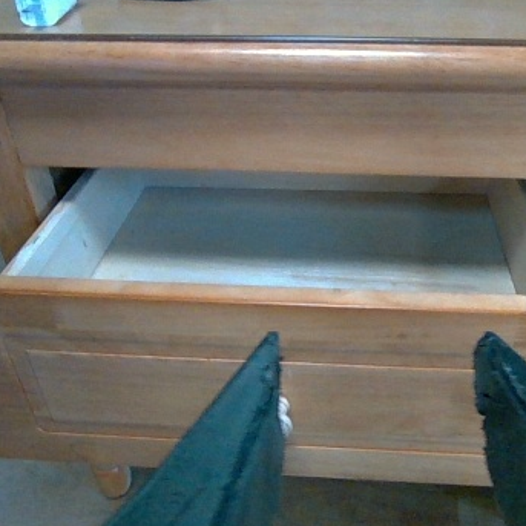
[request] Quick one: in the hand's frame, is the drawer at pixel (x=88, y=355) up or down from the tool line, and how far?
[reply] It's 16.4 centimetres down.
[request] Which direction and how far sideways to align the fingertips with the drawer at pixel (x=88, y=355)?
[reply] 13.3 centimetres to the left.
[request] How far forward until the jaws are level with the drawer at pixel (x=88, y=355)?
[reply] The drawer at pixel (x=88, y=355): 17.0 centimetres.
